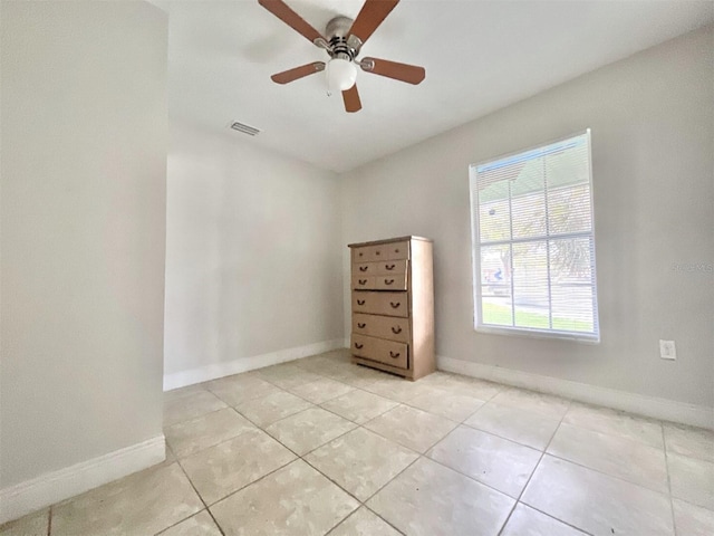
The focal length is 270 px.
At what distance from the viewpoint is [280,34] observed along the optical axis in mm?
1713

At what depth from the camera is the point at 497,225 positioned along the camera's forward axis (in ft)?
8.41

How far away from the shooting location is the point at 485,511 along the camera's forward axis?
3.51 feet

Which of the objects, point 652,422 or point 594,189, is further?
point 594,189

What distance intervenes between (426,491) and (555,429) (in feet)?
3.42

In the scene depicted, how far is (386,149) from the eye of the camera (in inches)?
130

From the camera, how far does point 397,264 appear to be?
2.66 meters

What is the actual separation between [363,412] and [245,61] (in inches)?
103

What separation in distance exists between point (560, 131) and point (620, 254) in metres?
1.07

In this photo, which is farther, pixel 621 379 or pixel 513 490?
pixel 621 379

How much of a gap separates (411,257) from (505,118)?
153 centimetres

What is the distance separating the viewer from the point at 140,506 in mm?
1113

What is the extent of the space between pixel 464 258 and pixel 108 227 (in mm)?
2694

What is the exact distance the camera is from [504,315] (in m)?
2.49

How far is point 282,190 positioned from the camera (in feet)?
11.1

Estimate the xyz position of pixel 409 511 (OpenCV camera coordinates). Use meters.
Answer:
(0.21, 0.96, 1.07)

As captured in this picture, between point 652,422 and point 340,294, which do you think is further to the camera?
point 340,294

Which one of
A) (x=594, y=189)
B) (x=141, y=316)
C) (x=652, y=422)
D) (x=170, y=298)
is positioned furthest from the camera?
(x=170, y=298)

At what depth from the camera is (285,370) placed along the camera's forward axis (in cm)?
290

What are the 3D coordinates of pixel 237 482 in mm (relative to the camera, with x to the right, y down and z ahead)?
(-550, 984, 1241)

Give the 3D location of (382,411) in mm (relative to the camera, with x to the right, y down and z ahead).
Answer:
(178, 1017, 1922)

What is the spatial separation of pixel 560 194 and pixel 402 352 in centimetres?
190

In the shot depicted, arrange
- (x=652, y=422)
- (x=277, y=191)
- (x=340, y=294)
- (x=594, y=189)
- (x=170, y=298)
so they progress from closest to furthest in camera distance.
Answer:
(x=652, y=422) < (x=594, y=189) < (x=170, y=298) < (x=277, y=191) < (x=340, y=294)
